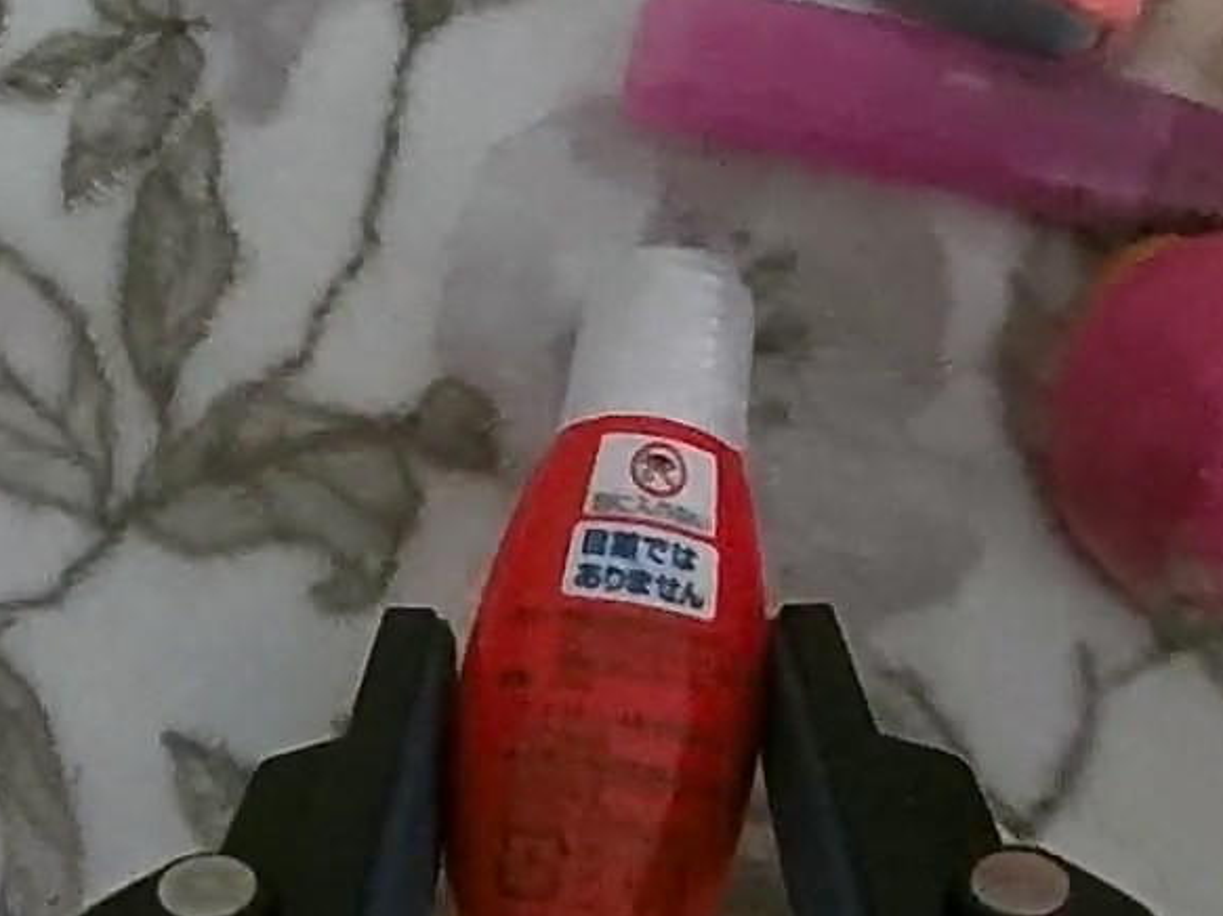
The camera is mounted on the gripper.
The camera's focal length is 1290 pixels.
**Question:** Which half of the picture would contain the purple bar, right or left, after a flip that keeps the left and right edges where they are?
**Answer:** Right

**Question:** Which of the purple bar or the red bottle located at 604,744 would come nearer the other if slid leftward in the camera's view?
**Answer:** The purple bar

